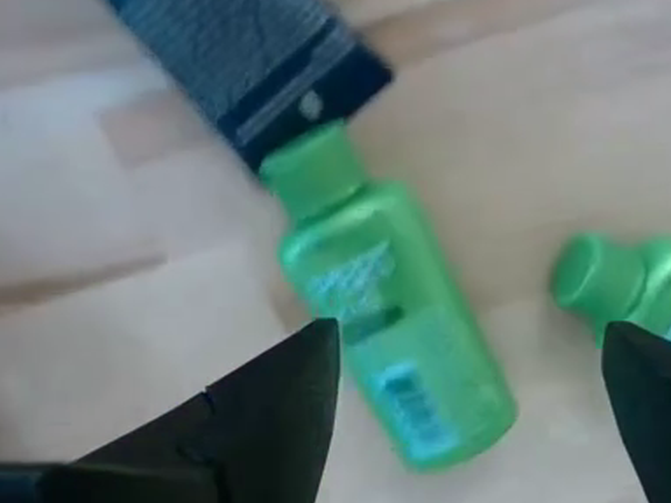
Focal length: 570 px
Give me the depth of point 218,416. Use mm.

About 69 mm

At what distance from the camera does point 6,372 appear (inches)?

About 8.0 in

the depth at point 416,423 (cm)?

About 17.2 cm

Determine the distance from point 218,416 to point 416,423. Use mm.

About 114 mm

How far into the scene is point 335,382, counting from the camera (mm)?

About 101 mm

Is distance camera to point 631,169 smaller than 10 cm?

No

